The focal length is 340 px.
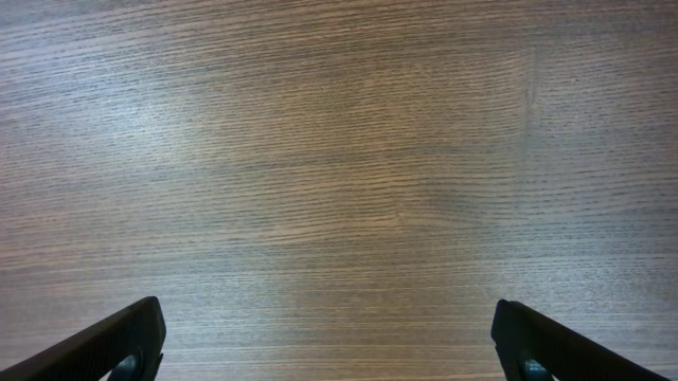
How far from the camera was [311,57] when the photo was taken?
192mm

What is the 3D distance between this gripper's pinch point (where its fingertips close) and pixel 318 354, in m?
0.18

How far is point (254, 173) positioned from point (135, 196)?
0.08 m

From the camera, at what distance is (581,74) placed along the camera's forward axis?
0.19 m

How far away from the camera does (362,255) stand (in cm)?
22.7

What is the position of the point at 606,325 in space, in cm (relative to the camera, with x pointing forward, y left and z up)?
(23.2, -18.5, -9.3)

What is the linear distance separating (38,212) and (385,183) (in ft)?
0.77

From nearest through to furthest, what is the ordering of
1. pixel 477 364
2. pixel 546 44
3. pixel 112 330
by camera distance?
pixel 112 330 → pixel 546 44 → pixel 477 364

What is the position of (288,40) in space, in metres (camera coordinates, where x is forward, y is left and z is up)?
(0.190, 0.026, 0.083)

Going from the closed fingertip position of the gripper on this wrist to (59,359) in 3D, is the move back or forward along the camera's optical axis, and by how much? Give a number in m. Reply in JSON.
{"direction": "back", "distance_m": 0.034}

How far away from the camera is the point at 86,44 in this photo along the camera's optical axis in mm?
196

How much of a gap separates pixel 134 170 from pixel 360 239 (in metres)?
0.15

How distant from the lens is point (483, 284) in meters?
0.23

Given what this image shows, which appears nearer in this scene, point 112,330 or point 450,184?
point 112,330

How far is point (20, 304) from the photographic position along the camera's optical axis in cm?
25.5

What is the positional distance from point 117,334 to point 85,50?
0.19 m

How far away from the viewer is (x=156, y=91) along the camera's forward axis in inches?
7.96

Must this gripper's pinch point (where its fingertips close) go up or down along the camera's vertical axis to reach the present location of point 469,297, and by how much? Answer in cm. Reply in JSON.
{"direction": "down", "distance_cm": 3.9}

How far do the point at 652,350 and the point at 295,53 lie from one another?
1.011 ft

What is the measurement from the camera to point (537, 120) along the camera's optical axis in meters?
0.20

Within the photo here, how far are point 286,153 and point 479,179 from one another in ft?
0.39

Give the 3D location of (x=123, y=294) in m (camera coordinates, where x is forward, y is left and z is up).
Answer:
(0.247, 0.154, -0.076)

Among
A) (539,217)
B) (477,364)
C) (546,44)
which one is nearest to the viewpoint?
(546,44)

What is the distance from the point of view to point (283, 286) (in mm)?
237

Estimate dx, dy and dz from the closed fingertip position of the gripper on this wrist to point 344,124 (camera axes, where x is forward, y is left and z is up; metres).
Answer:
(0.107, -0.006, 0.073)

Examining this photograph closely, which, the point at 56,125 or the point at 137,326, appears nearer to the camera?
the point at 137,326

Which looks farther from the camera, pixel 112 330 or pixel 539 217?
pixel 539 217
